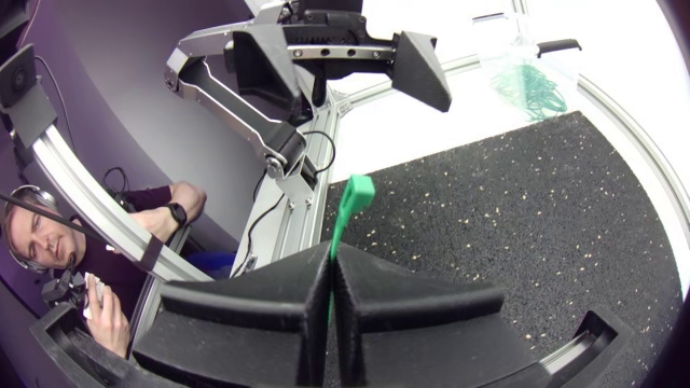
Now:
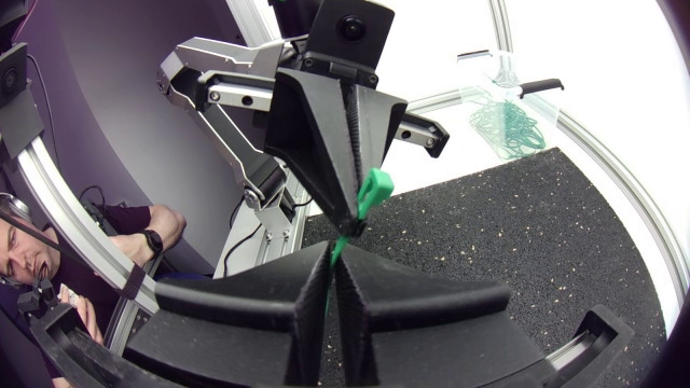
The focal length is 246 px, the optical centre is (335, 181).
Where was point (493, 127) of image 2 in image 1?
[513, 90]
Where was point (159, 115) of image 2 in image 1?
[177, 100]
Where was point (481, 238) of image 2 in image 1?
[505, 201]
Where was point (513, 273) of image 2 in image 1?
[538, 237]
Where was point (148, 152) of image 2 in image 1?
[169, 137]
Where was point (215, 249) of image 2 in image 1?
[238, 222]
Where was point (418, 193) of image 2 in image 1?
[441, 156]
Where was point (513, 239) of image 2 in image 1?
[538, 202]
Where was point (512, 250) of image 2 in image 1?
[537, 213]
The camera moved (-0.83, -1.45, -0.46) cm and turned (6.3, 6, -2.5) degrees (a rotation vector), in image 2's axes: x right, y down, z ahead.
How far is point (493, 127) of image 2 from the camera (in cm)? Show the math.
In image 1: (513, 90)
Lens distortion: too large to triangulate
Depth by eye ≈ 42.5 cm
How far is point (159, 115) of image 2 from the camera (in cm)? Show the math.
In image 1: (177, 100)
Lens distortion: too large to triangulate
Depth by eye ≈ 127.5 cm
